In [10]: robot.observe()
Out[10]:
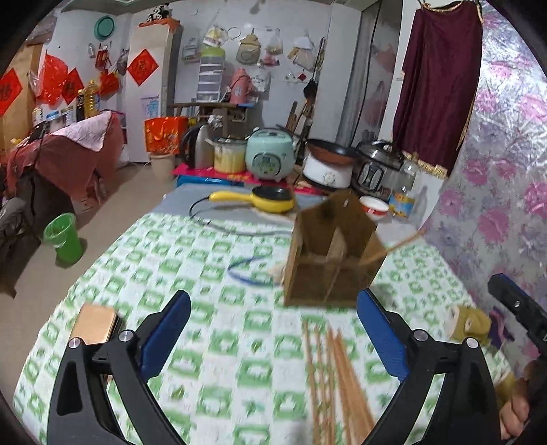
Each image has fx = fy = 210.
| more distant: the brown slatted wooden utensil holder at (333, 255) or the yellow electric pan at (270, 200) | the yellow electric pan |
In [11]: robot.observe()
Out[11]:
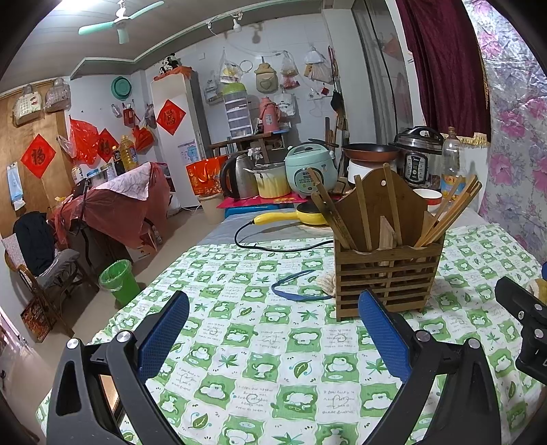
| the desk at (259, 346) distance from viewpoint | 254 mm |
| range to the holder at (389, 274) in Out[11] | 230 mm |
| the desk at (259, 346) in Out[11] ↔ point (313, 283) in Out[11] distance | 155 mm |
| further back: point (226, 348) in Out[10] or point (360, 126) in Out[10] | point (360, 126) in Out[10] |
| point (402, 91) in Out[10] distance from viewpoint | 777 mm |
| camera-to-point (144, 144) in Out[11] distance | 2231 mm |
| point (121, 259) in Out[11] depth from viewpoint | 1591 mm |
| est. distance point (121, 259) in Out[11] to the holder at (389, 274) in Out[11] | 2095 mm |
